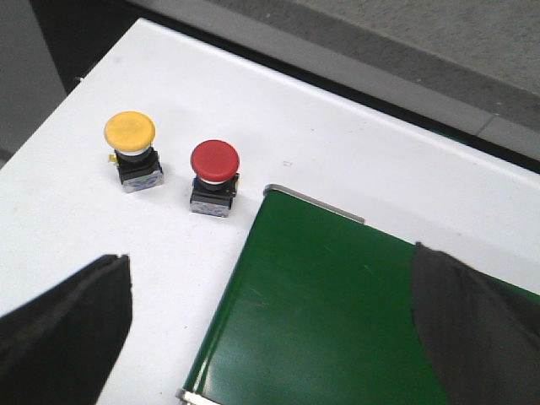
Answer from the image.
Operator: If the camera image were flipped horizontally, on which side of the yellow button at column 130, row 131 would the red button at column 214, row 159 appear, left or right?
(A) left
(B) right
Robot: (A) left
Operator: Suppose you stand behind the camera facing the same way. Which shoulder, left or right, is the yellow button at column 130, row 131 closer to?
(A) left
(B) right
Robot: (A) left
